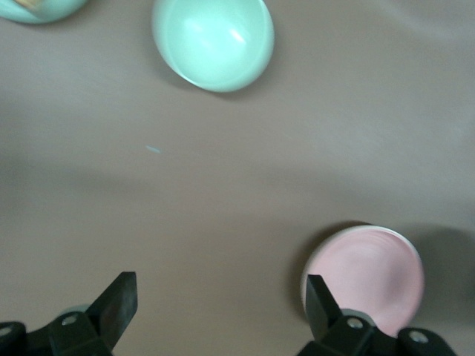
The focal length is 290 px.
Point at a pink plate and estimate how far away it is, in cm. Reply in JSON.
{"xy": [369, 276], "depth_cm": 46.2}
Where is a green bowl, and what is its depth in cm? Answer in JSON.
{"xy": [213, 41], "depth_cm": 38.6}
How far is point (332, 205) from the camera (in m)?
0.455
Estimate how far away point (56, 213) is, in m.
0.419
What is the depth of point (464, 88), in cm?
44.2
